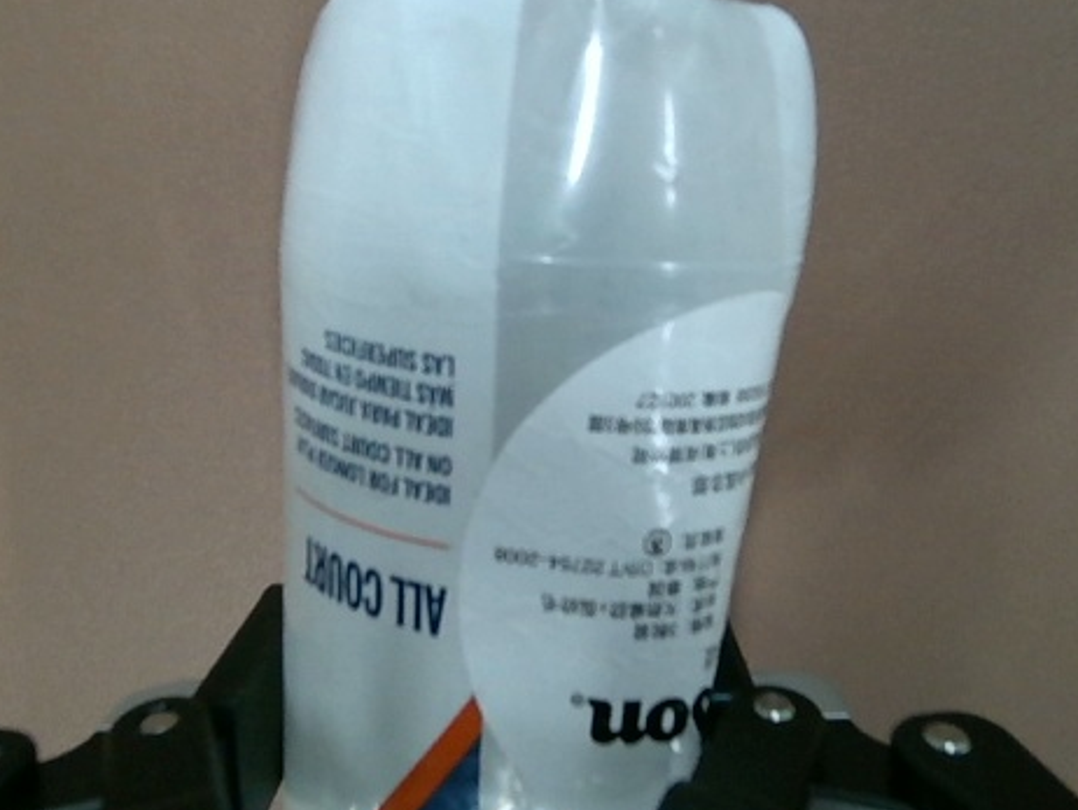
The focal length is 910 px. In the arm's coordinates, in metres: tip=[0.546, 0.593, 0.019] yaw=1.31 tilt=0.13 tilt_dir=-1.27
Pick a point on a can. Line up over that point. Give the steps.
Can: pixel (544, 423)
Going straight down, the gripper lands at: (503, 570)
Gap right in the picture ≈ 0.016 m
Gap up in the picture ≈ 0.054 m
Picture right, in the arm's axes = (cos(yaw), sin(yaw)) = (cos(1.31), sin(1.31)) = (0.258, 0.966)
Picture up, in the arm's axes = (-sin(yaw), cos(yaw)) = (-0.966, 0.258)
Move = gap right × picture right + gap up × picture up = 0.016 × (0.258, 0.966) + 0.054 × (-0.966, 0.258) = (-0.048, 0.029) m
Goal = tip + move = (0.546, 0.593) + (-0.048, 0.029) = (0.498, 0.622) m
Distance to move = √((-0.048)² + 0.029²) = 0.056 m
Already lined up (within 0.02 m)? 0.056 ≥ 0.02, so no
